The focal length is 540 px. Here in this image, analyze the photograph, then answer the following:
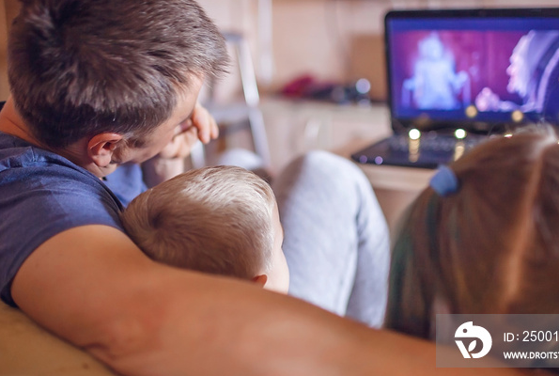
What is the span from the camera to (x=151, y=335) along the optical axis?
1.47ft

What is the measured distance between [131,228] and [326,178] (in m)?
0.52

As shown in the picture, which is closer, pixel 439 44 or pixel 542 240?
pixel 542 240

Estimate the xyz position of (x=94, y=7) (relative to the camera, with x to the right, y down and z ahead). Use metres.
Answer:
(-0.21, -0.20, 0.61)

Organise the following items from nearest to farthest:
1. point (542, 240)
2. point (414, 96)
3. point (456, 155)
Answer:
point (542, 240) < point (456, 155) < point (414, 96)

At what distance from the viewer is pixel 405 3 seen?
2.55 m

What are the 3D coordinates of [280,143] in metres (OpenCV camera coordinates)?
(0.01, -0.23, 2.83)

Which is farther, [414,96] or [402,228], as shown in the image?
[414,96]

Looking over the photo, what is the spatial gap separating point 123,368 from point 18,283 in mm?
145

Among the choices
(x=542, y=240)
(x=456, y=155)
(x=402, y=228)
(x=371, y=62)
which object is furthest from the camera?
(x=371, y=62)

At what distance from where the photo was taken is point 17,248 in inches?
20.7

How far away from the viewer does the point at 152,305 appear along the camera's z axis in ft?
1.48

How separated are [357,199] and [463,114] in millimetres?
580

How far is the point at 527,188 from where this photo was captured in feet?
1.47

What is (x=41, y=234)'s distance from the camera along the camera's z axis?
52 cm

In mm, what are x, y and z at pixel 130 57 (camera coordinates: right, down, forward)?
(-166, -145, 608)

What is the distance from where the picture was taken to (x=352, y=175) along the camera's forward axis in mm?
1109

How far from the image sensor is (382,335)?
46cm

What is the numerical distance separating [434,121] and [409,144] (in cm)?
15

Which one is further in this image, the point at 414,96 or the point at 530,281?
the point at 414,96

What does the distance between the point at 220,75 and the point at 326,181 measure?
0.36 metres

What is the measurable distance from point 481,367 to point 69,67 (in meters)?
0.51

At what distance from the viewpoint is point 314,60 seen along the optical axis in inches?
114
